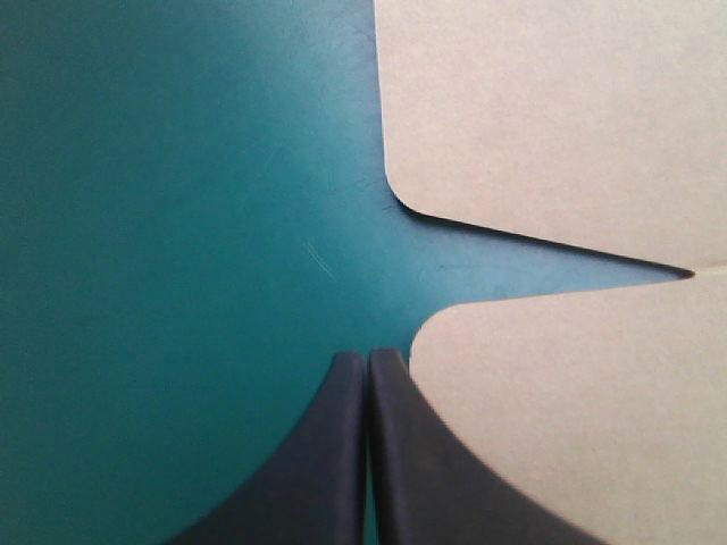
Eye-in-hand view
> How far is the spot at column 322, row 161 from me, looking through this camera?
20.5 centimeters
> Find the depth of the spot at column 361, row 243.
19.8 centimeters
> Kindly provide the distance between the spot at column 398, row 112 and the spot at column 560, row 231.
6.9 centimeters
> Not the pixel distance, the real one: how far is the spot at column 429, row 514 from the spot at column 566, row 408?
12.7 centimeters
